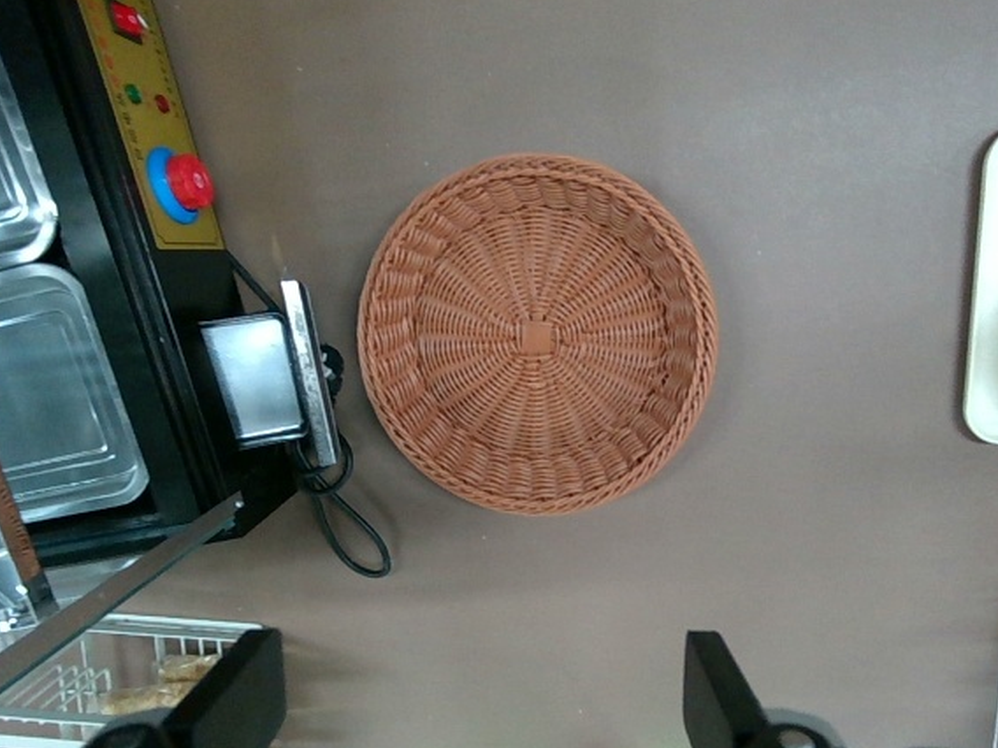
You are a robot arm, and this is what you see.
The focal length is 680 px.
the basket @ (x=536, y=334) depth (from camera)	0.587 meters
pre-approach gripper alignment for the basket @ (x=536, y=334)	0.011 meters right / 0.056 meters up
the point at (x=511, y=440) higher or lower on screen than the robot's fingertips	higher
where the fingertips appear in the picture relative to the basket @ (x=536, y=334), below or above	below
